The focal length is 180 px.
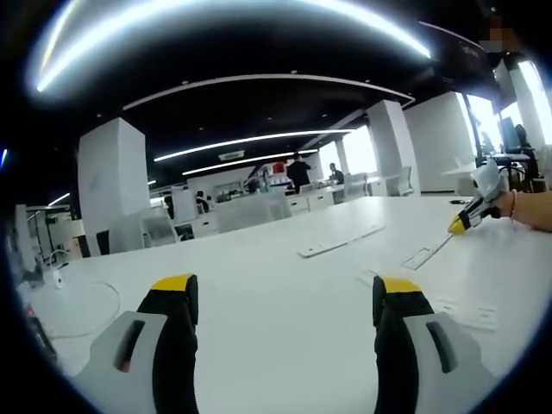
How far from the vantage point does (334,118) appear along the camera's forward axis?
462.9cm

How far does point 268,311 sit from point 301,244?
0.397 meters

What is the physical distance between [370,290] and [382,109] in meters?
4.851

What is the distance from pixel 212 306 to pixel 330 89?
4181 millimetres

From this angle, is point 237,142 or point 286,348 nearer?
point 286,348

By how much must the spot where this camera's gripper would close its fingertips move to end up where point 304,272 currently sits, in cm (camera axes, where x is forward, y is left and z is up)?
(30.0, -5.5, -11.3)

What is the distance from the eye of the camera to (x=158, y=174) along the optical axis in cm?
513.4

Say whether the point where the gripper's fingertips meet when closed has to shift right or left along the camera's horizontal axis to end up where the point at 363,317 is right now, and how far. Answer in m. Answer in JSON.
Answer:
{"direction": "right", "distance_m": 0.121}

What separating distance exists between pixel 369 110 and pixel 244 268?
5149mm

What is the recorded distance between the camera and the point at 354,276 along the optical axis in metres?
0.345

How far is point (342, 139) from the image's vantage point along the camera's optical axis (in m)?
5.761

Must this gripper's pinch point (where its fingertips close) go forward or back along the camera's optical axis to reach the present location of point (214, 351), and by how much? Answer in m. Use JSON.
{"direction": "forward", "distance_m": 0.059}

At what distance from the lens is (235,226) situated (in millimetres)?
1265

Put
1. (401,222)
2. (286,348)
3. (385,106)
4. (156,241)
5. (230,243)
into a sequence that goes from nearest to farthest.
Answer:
(286,348)
(401,222)
(230,243)
(156,241)
(385,106)

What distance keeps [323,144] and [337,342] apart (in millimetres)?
6173

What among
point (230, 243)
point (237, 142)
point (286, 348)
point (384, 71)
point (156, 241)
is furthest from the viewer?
point (237, 142)

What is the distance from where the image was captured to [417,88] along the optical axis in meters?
2.872

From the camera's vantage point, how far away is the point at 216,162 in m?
5.489

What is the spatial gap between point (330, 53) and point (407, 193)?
3.027 metres

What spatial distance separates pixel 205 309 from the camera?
303 mm

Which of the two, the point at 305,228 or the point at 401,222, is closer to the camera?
the point at 401,222

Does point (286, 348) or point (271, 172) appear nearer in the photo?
point (286, 348)

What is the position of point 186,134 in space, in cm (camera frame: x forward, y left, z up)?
(385.7, 240.5, 178.4)

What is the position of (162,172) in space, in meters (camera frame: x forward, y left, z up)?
(5.307, 4.215, 1.167)

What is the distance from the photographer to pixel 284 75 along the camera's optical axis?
262.6cm

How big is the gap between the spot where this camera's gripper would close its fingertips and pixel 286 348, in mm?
150

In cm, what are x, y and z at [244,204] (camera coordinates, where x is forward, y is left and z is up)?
(128.5, 27.3, 1.0)
